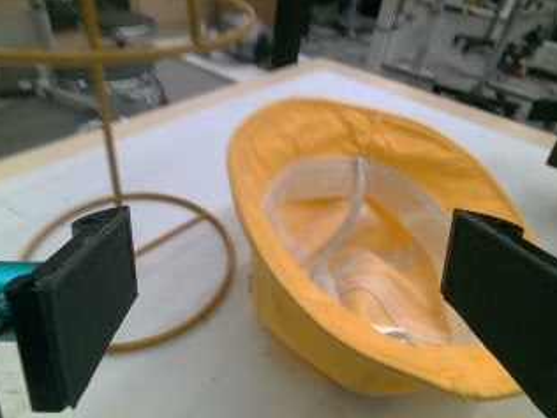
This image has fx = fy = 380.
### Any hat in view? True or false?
True.

